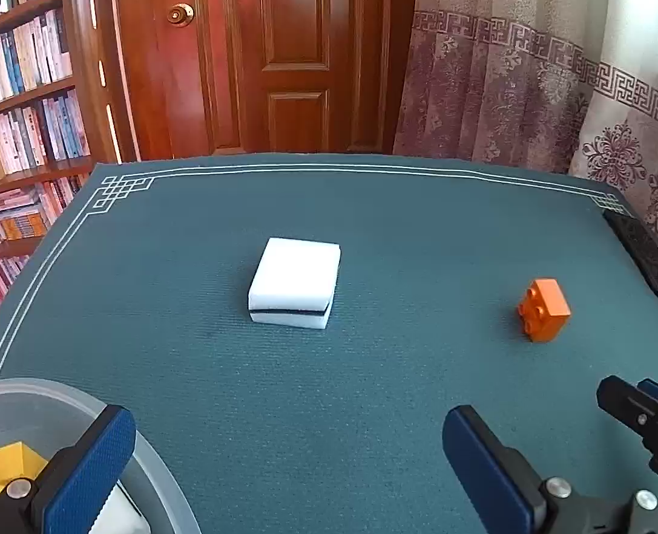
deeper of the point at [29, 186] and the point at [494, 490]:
the point at [29, 186]
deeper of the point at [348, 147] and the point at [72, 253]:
the point at [348, 147]
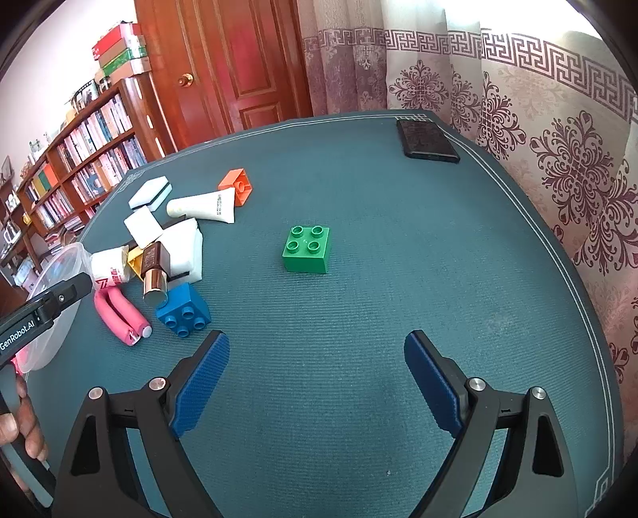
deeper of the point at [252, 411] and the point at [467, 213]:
the point at [467, 213]
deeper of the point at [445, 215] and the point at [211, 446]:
the point at [445, 215]
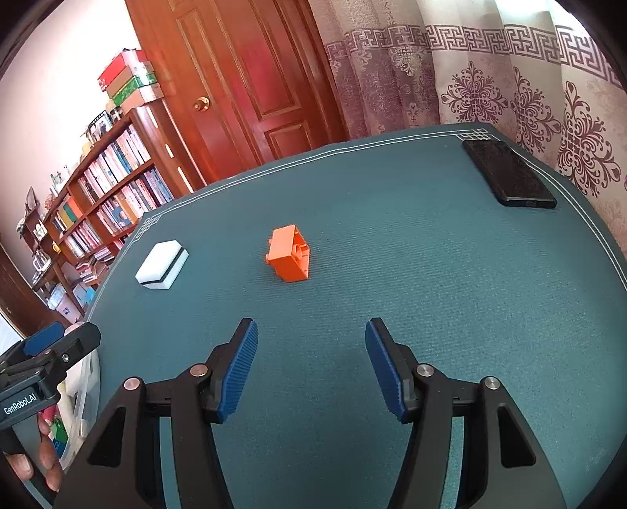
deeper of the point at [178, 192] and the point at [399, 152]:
the point at [178, 192]
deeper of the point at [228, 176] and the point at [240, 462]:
the point at [228, 176]
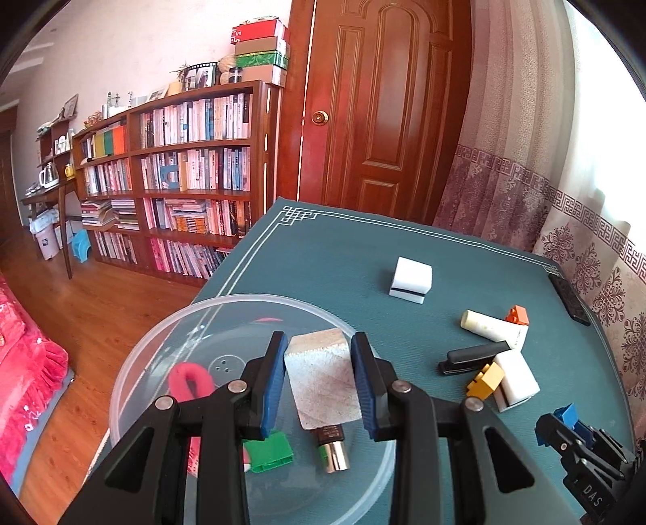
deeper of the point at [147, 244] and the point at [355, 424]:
the point at [147, 244]
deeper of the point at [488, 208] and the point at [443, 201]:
the point at [443, 201]
